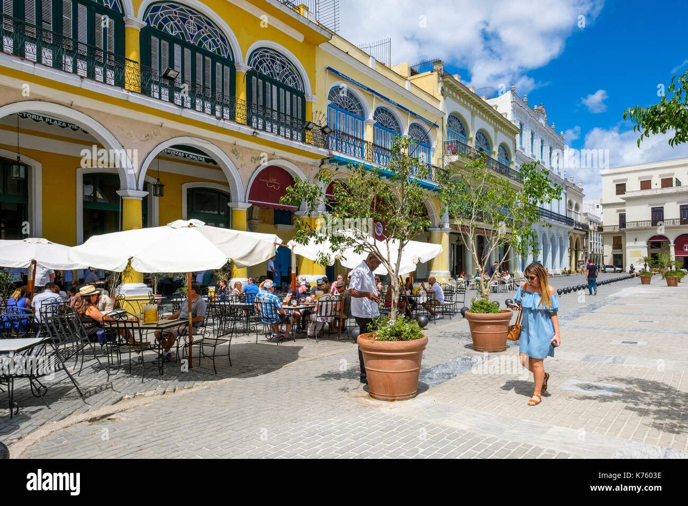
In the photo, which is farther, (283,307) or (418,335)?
(283,307)

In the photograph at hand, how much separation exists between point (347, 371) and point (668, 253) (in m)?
58.0

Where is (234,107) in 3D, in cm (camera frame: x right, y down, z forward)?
(-339, -451, 1359)

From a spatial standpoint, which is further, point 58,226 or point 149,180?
point 149,180

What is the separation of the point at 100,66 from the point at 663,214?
61878 mm

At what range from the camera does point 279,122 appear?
49.3 ft

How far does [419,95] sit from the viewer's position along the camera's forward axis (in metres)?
22.6

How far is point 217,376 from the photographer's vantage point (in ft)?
20.6

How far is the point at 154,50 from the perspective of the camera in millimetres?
11766

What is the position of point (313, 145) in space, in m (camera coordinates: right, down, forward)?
(-1.13, -3.93, 15.98)

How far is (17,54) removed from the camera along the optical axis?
9.11 meters

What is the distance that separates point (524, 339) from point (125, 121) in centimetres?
1051

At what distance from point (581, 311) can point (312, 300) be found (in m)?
9.53

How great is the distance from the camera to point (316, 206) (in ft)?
19.5

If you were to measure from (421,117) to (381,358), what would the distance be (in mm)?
19664

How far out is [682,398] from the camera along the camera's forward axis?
5102 millimetres

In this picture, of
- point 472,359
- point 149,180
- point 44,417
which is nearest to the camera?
point 44,417

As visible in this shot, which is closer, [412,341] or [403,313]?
[412,341]

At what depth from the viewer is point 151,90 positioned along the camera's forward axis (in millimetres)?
11594

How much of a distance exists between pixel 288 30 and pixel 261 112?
11.2 ft

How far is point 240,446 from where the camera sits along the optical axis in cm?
382

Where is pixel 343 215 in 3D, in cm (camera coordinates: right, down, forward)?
(0, -49, 572)
